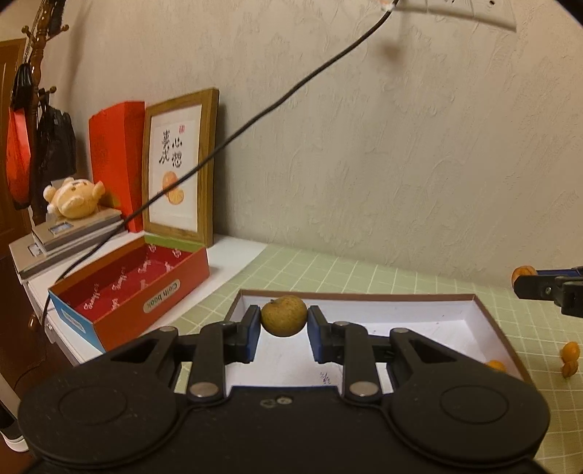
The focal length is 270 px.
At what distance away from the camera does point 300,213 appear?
0.557 meters

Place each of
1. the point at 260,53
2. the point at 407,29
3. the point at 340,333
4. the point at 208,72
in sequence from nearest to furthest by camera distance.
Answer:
the point at 340,333
the point at 407,29
the point at 260,53
the point at 208,72

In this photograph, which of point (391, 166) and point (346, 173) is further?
point (346, 173)

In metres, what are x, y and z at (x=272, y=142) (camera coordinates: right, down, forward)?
(-0.028, -0.214, 0.523)

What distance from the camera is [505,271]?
39.9 centimetres

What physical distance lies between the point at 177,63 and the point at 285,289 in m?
0.618

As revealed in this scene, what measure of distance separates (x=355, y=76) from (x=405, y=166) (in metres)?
0.186

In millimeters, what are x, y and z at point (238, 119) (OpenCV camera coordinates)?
(-104, -277, 535)

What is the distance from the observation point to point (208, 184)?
0.547 m

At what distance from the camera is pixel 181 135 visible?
552 millimetres

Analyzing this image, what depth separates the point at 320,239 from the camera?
0.559 metres

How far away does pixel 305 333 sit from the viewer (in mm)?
333

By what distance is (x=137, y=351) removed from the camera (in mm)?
81

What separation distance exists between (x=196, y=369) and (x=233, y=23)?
2.156 ft

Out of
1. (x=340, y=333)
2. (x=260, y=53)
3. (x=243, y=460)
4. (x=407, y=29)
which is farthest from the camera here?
(x=260, y=53)

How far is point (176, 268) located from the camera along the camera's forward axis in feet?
1.243

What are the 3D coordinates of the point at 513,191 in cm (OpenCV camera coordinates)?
(40.2, -9.9, 34.7)

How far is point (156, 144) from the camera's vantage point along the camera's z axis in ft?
1.963

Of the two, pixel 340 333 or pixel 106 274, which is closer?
pixel 340 333

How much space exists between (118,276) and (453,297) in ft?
1.862

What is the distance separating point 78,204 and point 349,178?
0.697 m

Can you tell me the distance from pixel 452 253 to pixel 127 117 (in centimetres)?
82.3
